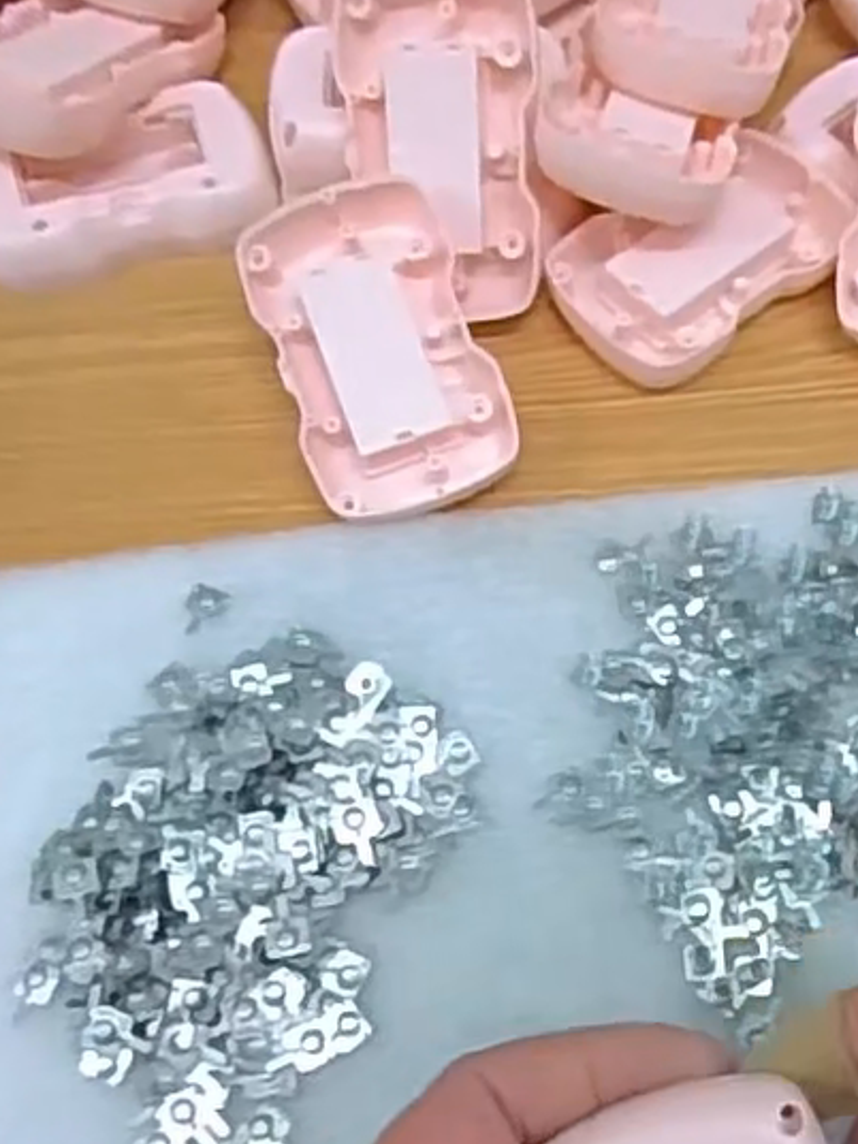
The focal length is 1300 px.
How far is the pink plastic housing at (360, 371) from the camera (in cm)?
35.0
